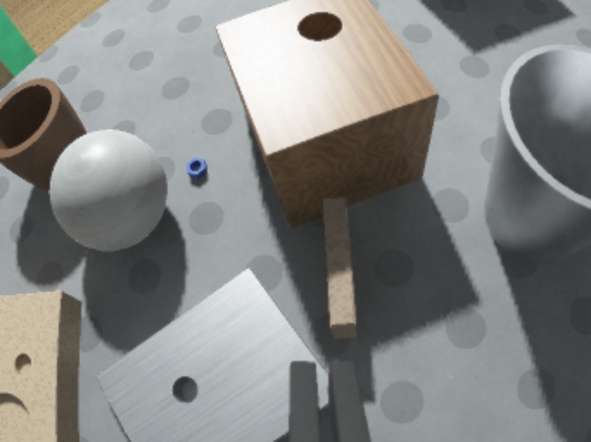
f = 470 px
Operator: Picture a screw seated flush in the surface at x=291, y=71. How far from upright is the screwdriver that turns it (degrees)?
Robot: 0
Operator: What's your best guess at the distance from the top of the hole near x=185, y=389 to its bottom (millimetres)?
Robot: 12
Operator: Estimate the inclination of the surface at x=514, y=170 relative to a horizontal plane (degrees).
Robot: 82
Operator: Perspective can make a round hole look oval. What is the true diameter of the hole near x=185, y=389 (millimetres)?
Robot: 11
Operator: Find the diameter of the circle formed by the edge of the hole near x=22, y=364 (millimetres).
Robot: 11
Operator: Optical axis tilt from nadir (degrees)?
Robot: 26
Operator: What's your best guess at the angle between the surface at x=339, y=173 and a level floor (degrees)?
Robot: 90
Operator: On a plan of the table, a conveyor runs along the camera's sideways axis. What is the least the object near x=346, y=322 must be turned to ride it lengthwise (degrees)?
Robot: 88
